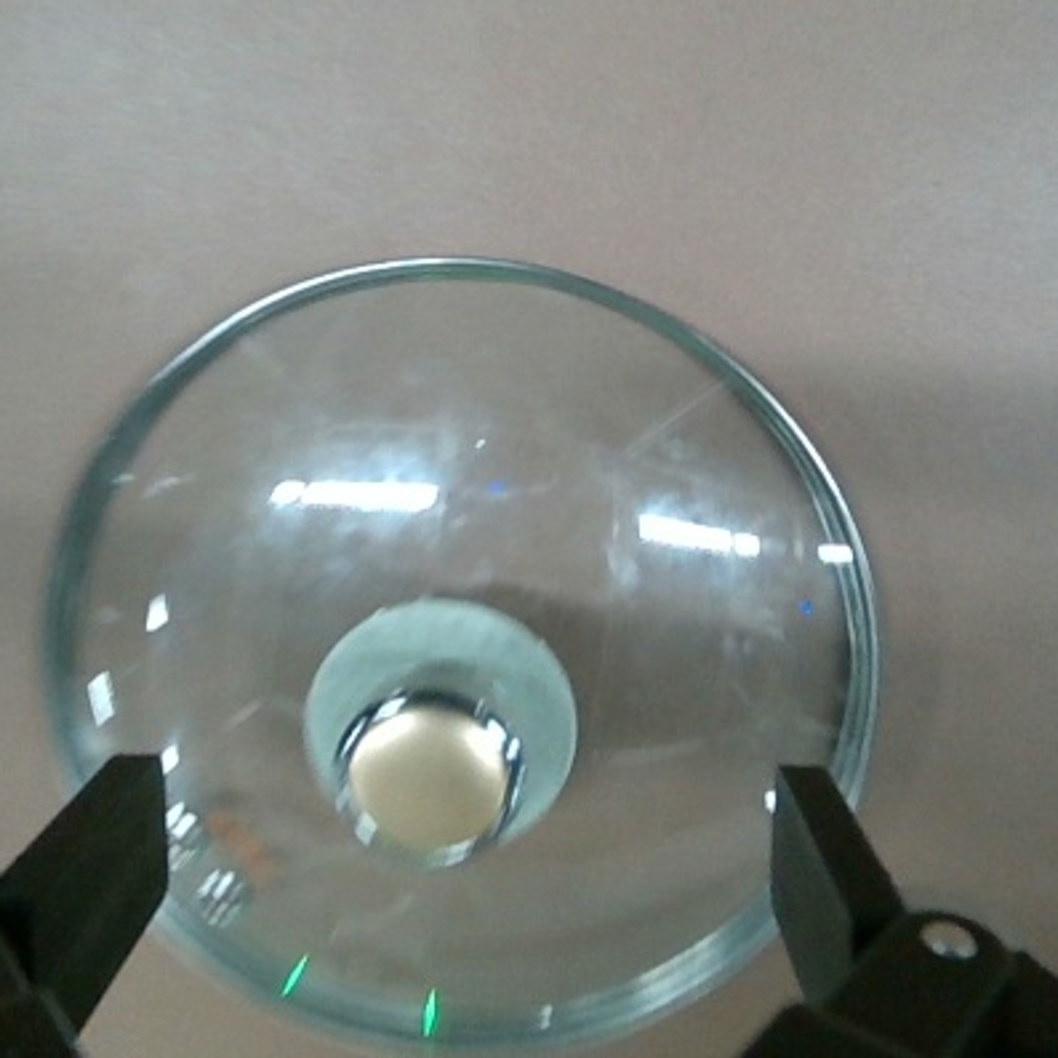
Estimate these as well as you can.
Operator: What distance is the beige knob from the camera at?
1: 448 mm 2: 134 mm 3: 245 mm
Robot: 3
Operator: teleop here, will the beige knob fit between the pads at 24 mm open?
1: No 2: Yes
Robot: 1
